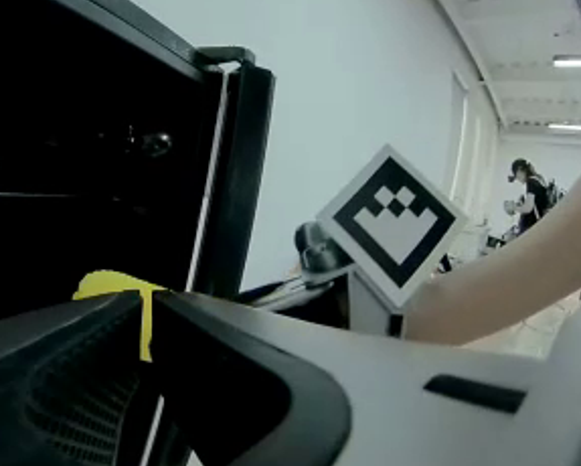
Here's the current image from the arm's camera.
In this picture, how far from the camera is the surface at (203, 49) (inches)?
11.1 inches

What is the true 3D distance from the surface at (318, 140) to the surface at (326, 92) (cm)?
24.8 centimeters

